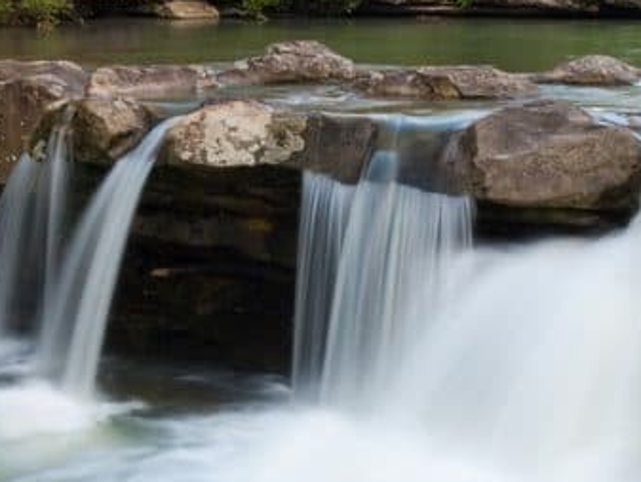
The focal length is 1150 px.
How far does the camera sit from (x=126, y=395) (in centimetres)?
659

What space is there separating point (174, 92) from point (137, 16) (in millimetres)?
14271

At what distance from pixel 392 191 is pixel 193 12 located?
1725cm

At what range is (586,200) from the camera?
5.99m

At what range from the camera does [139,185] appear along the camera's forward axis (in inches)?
271

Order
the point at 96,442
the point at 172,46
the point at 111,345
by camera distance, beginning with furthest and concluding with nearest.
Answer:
the point at 172,46, the point at 111,345, the point at 96,442

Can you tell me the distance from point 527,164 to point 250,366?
214 centimetres

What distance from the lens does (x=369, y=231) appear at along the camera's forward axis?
644 centimetres

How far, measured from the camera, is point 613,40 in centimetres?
1678

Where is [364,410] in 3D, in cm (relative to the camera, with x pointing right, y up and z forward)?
(24, -93, 625)

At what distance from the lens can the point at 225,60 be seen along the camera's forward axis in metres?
13.4

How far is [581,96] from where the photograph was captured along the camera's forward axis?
361 inches

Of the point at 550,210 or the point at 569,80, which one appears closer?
the point at 550,210

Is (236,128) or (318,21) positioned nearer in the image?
(236,128)

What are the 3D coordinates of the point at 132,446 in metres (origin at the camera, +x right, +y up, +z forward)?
(-0.97, -1.06, 5.87)

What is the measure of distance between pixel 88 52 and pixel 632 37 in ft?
27.4

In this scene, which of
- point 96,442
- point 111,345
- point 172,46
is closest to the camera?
point 96,442

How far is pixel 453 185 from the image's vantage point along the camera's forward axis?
247 inches

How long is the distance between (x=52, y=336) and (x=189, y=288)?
35.3 inches

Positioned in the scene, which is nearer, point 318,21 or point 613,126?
point 613,126

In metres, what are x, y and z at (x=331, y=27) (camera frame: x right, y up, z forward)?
(0.20, 3.77, 20.45)

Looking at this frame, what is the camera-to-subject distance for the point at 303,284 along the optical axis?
21.8 ft

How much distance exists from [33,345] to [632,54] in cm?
959
